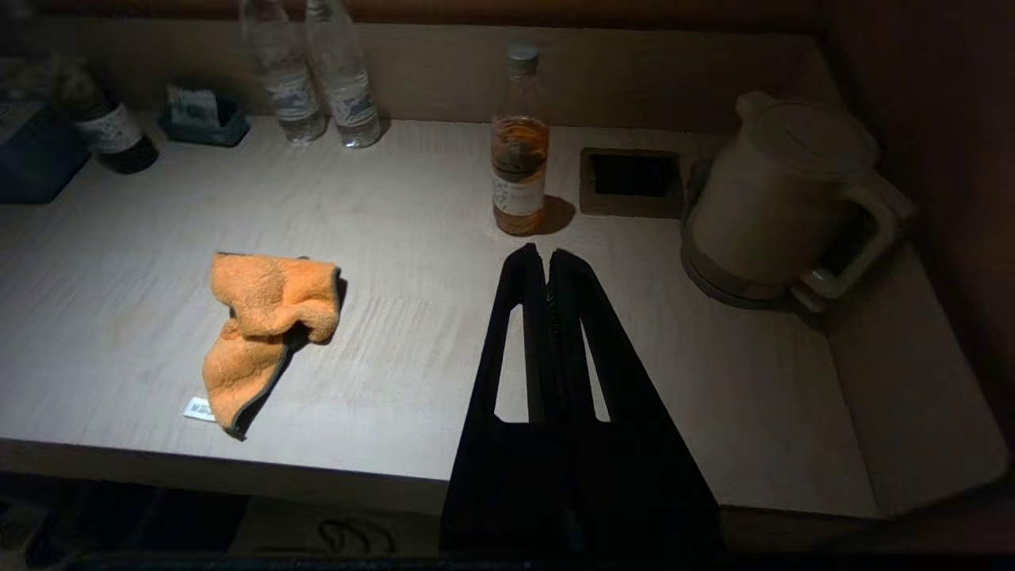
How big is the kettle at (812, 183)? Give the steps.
True size ≈ 20.7 cm
Endpoints: (761, 305), (843, 113)
Size in the image = √((843 - 761)² + (305 - 113)²) = 209 px
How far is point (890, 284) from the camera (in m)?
0.45
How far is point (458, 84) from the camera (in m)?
0.73
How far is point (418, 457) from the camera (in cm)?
48.9
